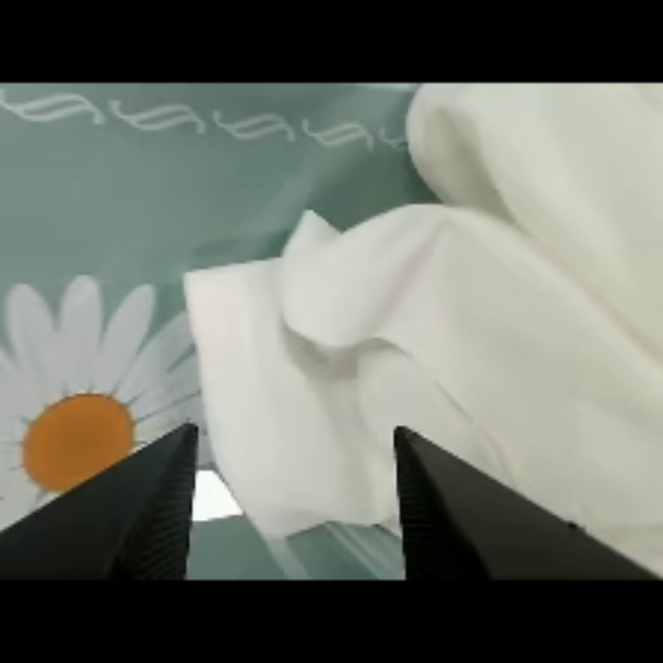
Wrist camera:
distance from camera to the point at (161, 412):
10.4in.
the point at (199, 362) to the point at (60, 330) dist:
2.1in.
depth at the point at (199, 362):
10.5in.
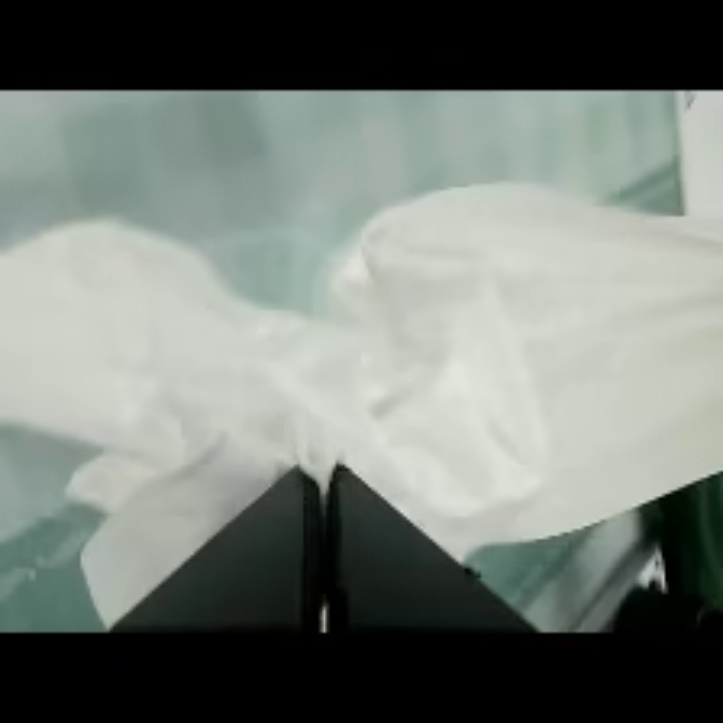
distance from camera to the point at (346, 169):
18.9in.
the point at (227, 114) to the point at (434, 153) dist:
6.6in.
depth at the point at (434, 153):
20.9in.
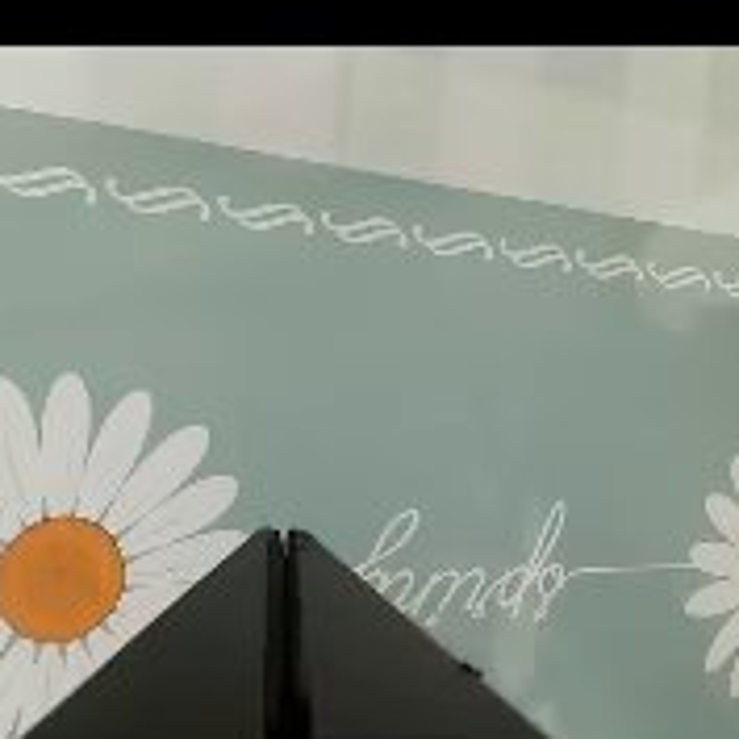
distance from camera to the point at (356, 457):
13.1in.
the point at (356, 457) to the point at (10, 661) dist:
4.9in.
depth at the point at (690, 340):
15.9in.
